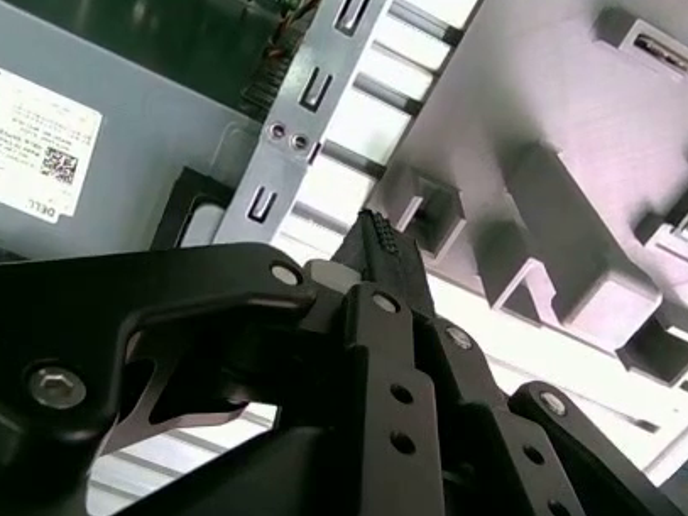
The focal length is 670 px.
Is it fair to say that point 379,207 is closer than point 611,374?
Yes

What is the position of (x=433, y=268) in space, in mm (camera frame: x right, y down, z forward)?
(53, 6, 400)

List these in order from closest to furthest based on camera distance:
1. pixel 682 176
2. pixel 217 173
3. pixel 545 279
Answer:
pixel 217 173 → pixel 682 176 → pixel 545 279

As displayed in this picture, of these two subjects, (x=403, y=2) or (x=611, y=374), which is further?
(x=611, y=374)

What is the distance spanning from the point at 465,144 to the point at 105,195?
21.0 cm

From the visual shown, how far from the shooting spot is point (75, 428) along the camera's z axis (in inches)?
2.76

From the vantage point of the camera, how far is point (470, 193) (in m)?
0.375

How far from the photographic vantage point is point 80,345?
0.081 m

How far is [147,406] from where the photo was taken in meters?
0.101

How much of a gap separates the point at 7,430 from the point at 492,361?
39.8cm

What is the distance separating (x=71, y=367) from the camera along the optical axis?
7.7 cm

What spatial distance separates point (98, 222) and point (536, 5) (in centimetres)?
23.3

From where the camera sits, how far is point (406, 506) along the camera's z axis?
74 mm

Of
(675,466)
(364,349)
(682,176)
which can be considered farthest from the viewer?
(675,466)

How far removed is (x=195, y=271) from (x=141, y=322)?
0.059 ft

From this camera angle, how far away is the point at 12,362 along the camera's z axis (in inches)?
2.92

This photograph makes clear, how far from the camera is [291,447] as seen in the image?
86mm

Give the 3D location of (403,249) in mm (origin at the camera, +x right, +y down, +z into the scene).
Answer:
(14, -2, 161)

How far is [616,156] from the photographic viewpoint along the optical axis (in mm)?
364

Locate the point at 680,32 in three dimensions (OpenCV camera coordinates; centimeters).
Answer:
(16.3, -10.9, 33.3)

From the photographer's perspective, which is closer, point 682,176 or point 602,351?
point 682,176

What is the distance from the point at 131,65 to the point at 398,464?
15.4 centimetres

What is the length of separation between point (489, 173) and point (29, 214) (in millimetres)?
240
